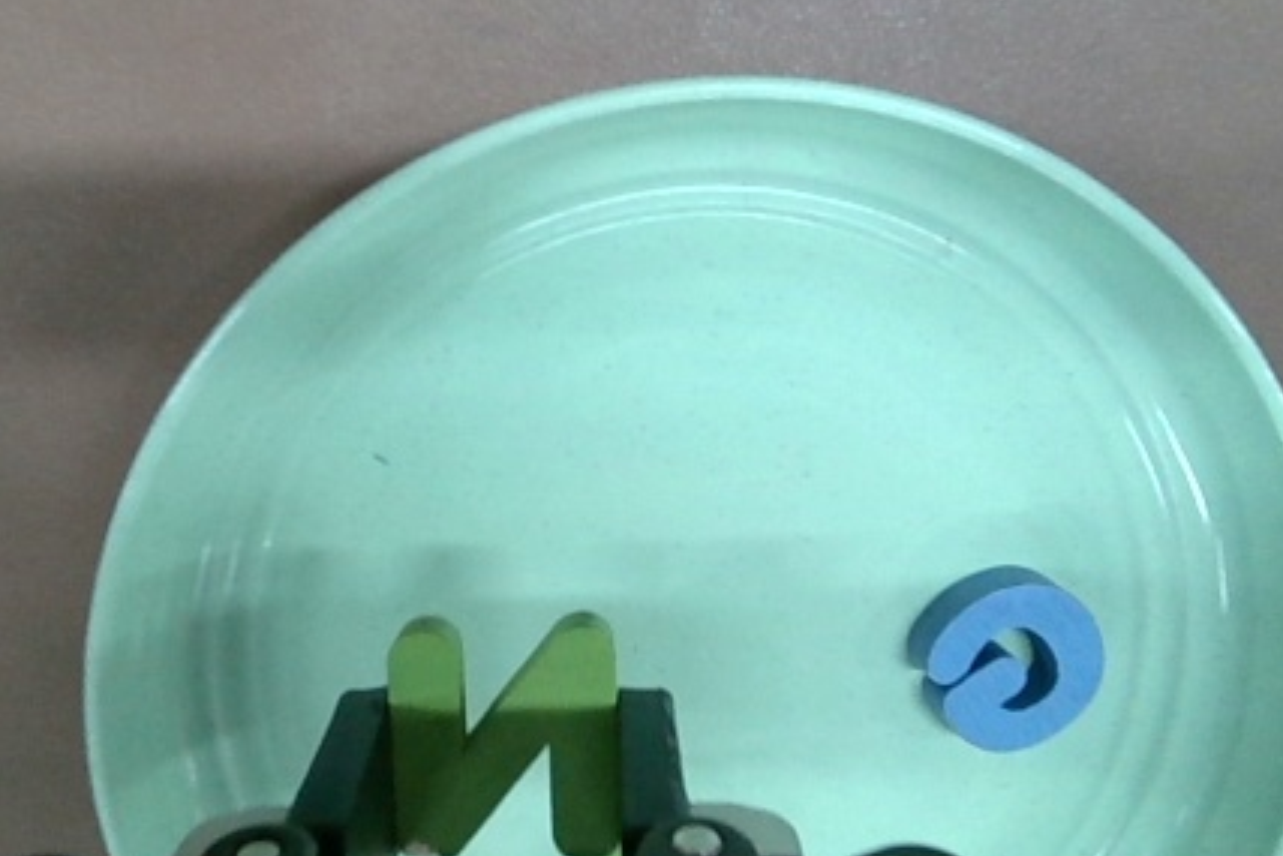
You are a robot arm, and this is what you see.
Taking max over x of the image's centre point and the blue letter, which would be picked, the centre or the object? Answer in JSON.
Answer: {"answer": "the object"}
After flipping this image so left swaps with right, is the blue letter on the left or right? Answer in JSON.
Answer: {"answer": "left"}
